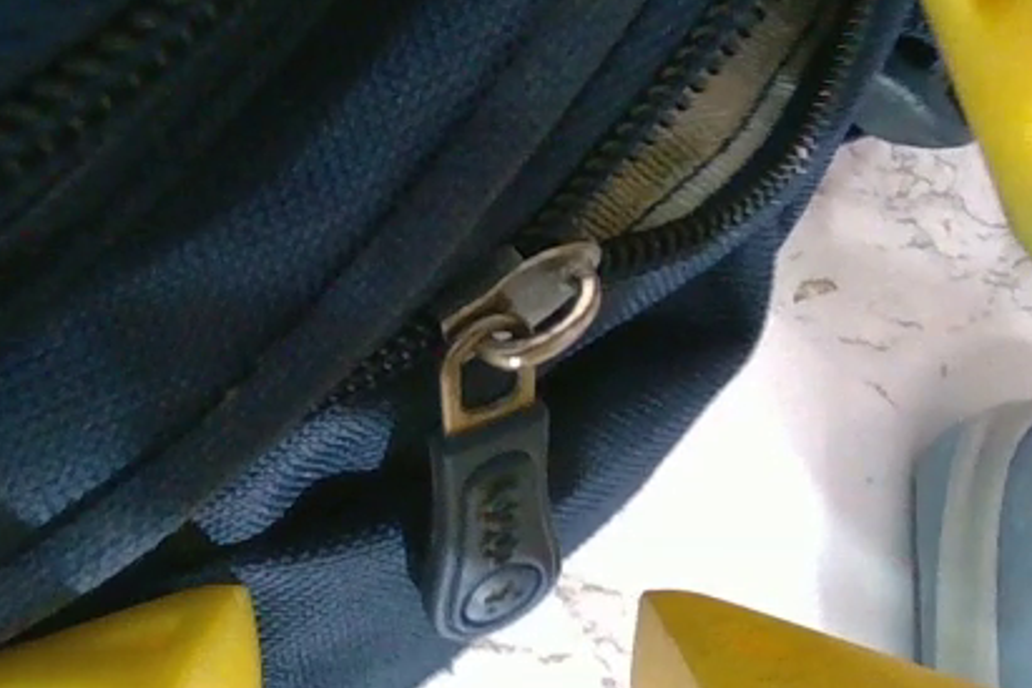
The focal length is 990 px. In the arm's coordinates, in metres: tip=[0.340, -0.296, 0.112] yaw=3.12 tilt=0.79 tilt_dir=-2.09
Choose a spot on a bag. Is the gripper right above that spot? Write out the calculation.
Bag: at (109, 154)
Where the gripper would land: (436, 634)
Error right in the image ≈ -0.037 m
Error up in the image ≈ 0.034 m
Image right, in the arm's axes = (cos(yaw), sin(yaw)) = (cos(3.12), sin(3.12)) = (-1.000, 0.022)
Image up, in the arm's axes = (-sin(yaw), cos(yaw)) = (-0.022, -1.000)
Move = error right × image right + error up × image up = -0.037 × (-1.000, 0.022) + 0.034 × (-0.022, -1.000) = (0.036, -0.035) m
Target = tip + move = (0.340, -0.296) + (0.036, -0.035) = (0.376, -0.331) m
Distance to move = √(0.036² + (-0.035)²) = 0.050 m
Lined up (within 0.02 m)? 0.050 ≥ 0.02, so no
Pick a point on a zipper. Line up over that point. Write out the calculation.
Zipper: at (36, 146)
Where the gripper would land: (436, 634)
Error right in the image ≈ -0.041 m
Error up in the image ≈ 0.033 m
Image right, in the arm's axes = (cos(yaw), sin(yaw)) = (cos(3.12), sin(3.12)) = (-1.000, 0.022)
Image up, in the arm's axes = (-sin(yaw), cos(yaw)) = (-0.022, -1.000)
Move = error right × image right + error up × image up = -0.041 × (-1.000, 0.022) + 0.033 × (-0.022, -1.000) = (0.040, -0.034) m
Target = tip + move = (0.340, -0.296) + (0.040, -0.034) = (0.380, -0.330) m
Distance to move = √(0.040² + (-0.034)²) = 0.052 m
Lined up to begin with (within 0.02 m)? 0.052 ≥ 0.02, so no
